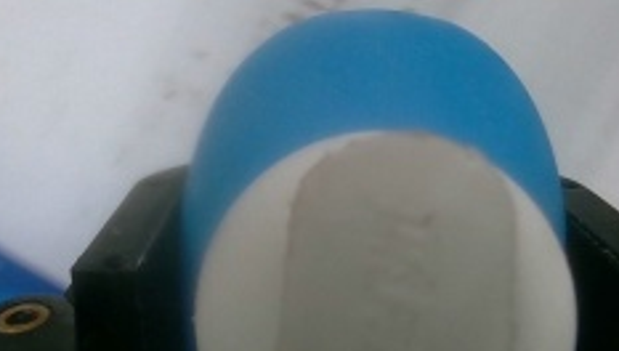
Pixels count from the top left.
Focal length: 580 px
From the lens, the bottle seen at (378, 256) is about 6.3cm away.
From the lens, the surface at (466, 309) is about 6.3cm away.
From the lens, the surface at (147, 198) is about 8.9cm away.
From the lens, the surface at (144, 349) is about 7.4cm away.
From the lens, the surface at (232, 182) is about 7.4cm away.
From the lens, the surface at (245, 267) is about 6.5cm away.
